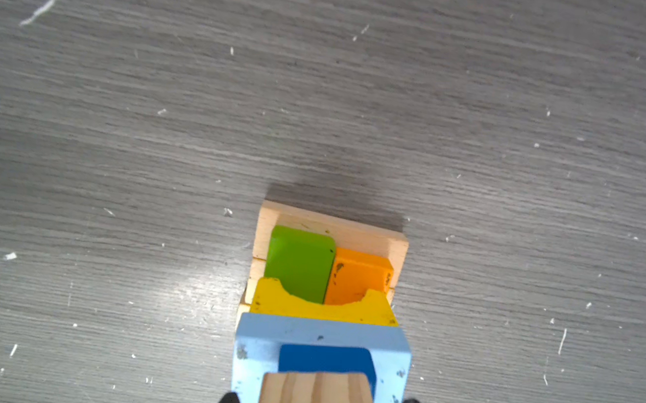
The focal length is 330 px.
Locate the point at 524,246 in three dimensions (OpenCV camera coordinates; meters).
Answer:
(0.109, 0.024, 0.178)

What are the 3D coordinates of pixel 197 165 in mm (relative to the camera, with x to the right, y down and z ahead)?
(-63, -16, 166)

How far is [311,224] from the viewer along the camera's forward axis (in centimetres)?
15.9

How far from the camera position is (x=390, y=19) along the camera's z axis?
0.153 meters

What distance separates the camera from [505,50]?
0.157 metres

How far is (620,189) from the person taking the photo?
0.172 meters

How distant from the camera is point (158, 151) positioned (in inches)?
6.45

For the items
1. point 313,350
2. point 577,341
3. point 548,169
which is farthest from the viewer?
point 577,341

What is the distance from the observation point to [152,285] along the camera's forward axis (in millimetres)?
180

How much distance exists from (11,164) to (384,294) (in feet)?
0.627

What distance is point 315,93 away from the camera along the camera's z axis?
0.522 feet

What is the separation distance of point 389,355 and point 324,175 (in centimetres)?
8.8

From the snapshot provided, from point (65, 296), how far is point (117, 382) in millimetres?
58

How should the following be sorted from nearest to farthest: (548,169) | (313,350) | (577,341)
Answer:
(313,350) < (548,169) < (577,341)

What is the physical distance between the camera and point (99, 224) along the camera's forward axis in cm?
17.2

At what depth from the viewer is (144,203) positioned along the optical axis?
169 mm

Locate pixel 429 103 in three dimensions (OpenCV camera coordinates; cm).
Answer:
(5.1, -4.3, 16.1)

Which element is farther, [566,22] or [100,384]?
[100,384]

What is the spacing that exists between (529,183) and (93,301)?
0.797 feet

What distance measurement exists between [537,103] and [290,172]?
12.4 cm

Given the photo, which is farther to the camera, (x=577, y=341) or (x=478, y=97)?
(x=577, y=341)

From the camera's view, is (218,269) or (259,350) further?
(218,269)

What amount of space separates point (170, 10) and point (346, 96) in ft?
0.277
